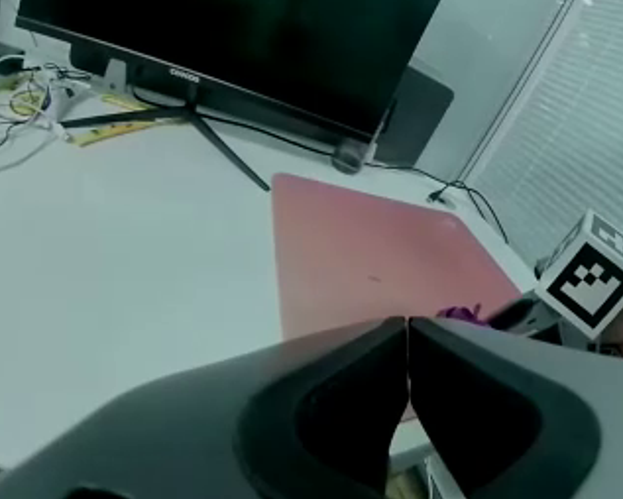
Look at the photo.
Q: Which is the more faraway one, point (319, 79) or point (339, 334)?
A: point (319, 79)
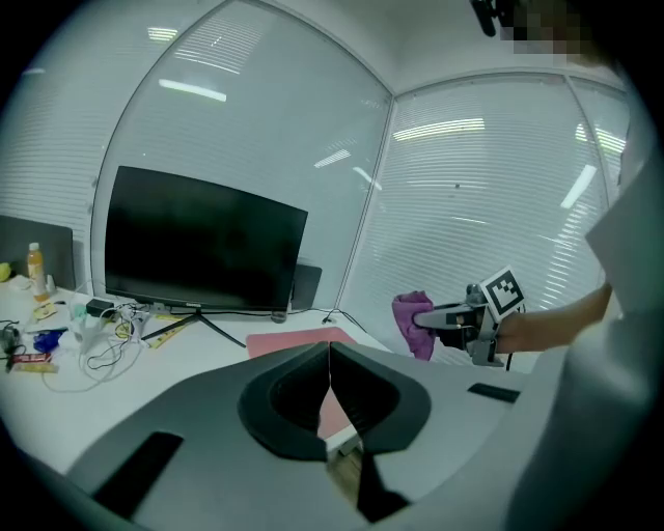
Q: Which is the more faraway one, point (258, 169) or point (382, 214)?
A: point (382, 214)
